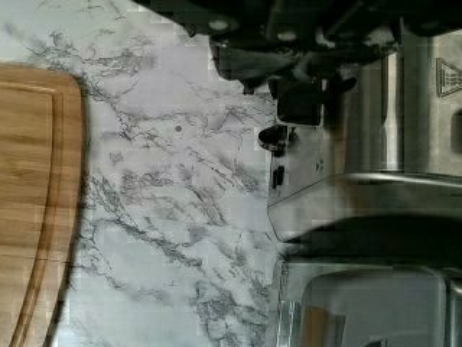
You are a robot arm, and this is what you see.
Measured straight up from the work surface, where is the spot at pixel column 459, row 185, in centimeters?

roughly 18.0 centimetres

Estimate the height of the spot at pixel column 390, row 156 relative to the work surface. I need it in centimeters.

roughly 17.5 centimetres

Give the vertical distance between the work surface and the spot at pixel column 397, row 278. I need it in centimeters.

roughly 21.2 centimetres

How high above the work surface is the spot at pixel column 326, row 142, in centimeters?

roughly 14.5 centimetres

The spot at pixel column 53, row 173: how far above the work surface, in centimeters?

roughly 1.6 centimetres

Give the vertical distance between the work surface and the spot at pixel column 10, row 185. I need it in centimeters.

roughly 1.8 centimetres

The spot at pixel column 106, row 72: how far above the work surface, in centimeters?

roughly 0.0 centimetres

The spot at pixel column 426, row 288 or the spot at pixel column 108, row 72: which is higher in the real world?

the spot at pixel column 426, row 288

